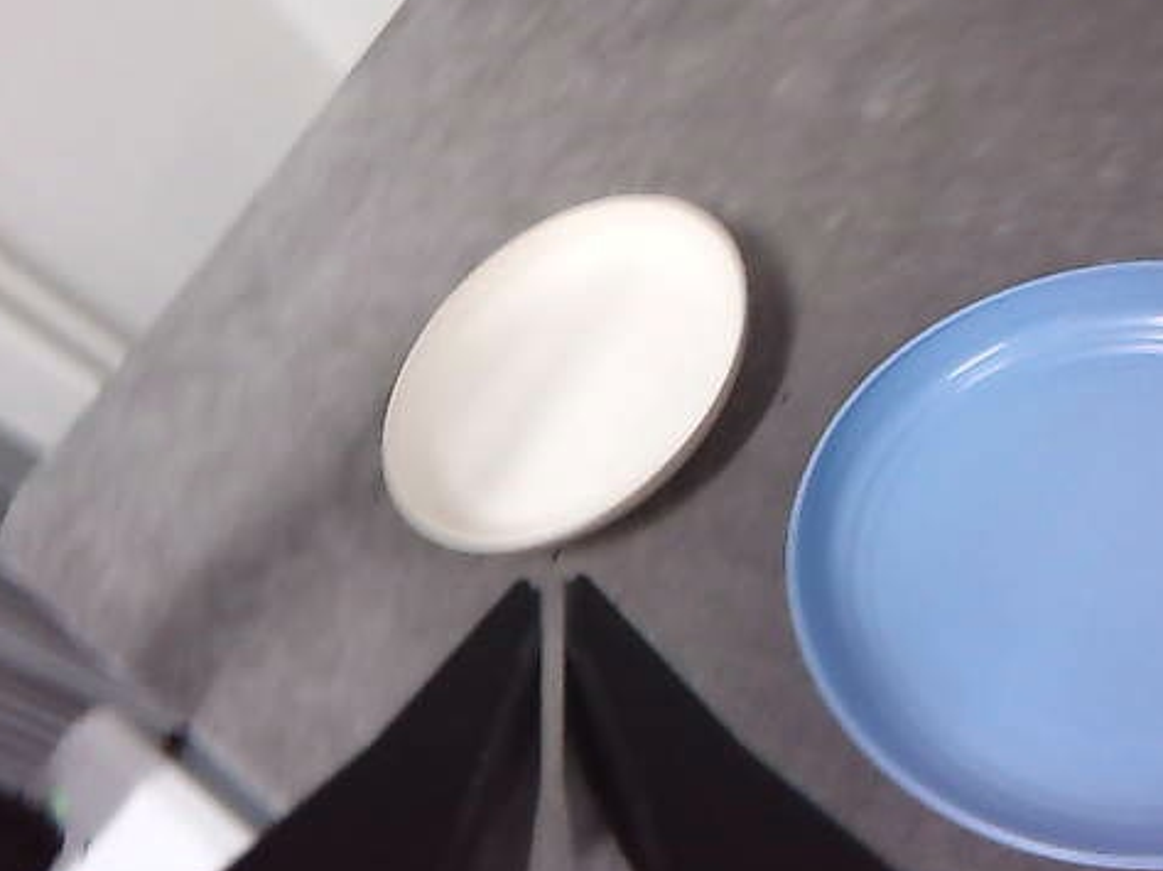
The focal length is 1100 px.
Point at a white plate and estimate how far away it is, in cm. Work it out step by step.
Location: (568, 376)
Endpoints: (417, 527), (720, 223)
Size in pixels = √((720 - 417)² + (527 - 223)²) = 429 px
True size ≈ 19.8 cm
Depth = focal length × true size / size in pixels = 1100 × 19.8 / 429 = 50.8 cm
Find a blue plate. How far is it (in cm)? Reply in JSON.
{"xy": [1053, 518], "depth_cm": 36.4}
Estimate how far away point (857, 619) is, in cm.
37.4
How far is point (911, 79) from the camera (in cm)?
53.3
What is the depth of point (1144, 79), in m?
0.454
